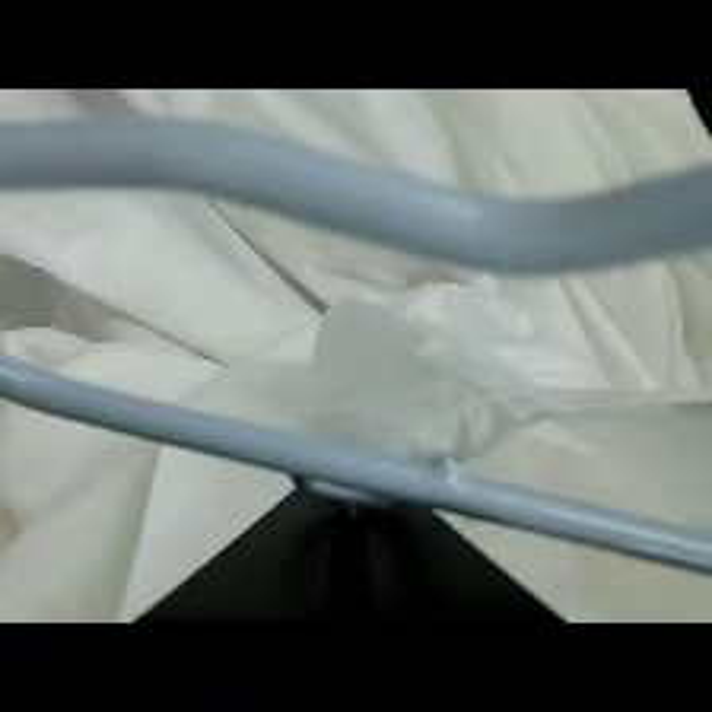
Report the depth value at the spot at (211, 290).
33.8 cm.

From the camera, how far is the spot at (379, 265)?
36.4 cm.

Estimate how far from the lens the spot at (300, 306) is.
35.7 cm.

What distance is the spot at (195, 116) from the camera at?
32.5 cm.

